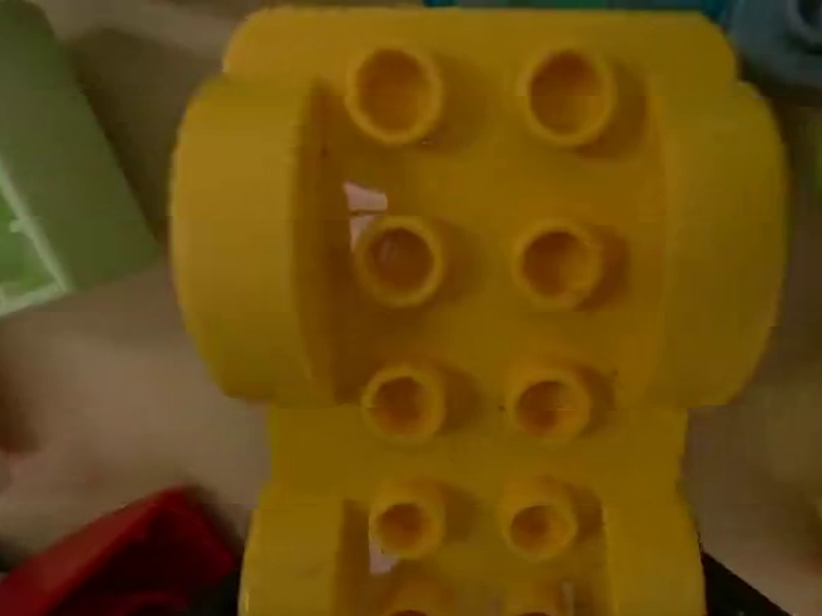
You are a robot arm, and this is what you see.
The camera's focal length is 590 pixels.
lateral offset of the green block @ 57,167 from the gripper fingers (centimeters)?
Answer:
Looks like 4.7 centimeters left.
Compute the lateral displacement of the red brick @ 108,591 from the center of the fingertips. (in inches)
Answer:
I'd say 2.2 inches left.
